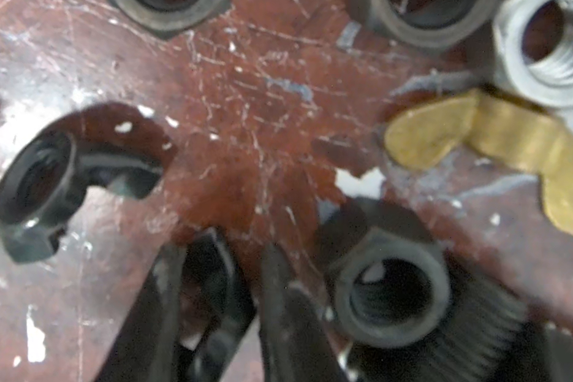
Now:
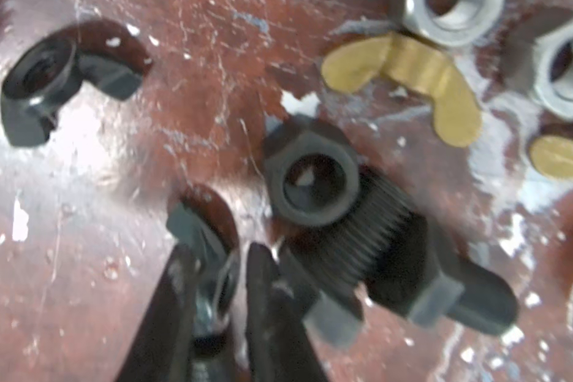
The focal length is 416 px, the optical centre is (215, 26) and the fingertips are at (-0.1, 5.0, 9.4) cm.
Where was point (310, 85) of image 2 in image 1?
[371, 160]
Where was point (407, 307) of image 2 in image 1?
out of view
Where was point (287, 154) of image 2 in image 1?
[353, 260]
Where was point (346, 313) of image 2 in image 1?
out of view
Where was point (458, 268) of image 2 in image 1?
out of view
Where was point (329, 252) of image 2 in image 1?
[417, 380]
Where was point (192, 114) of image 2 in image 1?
[227, 204]
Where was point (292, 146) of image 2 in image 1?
[358, 249]
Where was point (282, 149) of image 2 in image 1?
[346, 253]
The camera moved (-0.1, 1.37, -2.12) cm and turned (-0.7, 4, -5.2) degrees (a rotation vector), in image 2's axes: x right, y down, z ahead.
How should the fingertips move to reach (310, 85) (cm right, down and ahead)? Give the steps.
Match in image 1: (371, 160)
Lens distortion: small
Without the rotation = (371, 160) rotated by (0.7, -4, 5.2) degrees = (326, 163)
Shift in y = 163 - 85 = 78 px
Pixels from centre = 163 - 26 = 137 px
Depth = (focal length * move down - pixels from centre * move ahead) / shift = (416 * 1.37 - 137 * (-2.12)) / 78 = (569.92 - (-290.44)) / 78 = 860.36 / 78 = 11.0 cm
Right of the camera = (x - centre x) * depth / focal length = (310 - 215) * 11.0 / 416 = 2.5 cm
Down from the camera = (y - centre y) * depth / focal length = (85 - 26) * 11.0 / 416 = 1.6 cm
From the fingertips = (right, down, depth) - fingertips = (2.5, 1.6, 11.0) - (-0.1, 5.0, 9.4) = (2.6, -3.4, 1.6) cm
Between the fingers? no
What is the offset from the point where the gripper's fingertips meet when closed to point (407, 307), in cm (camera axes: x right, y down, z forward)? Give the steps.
Match in image 1: out of view, so can't triangulate
Estimated depth: about 10.2 cm
Right of the camera: about 4.8 cm
Down from the camera: about 6.5 cm
From the fingertips = (right, down, depth) - fingertips = (4.8, 6.5, 10.2) - (-0.1, 5.0, 9.4) = (4.9, 1.5, 0.8) cm
Between the fingers? maybe
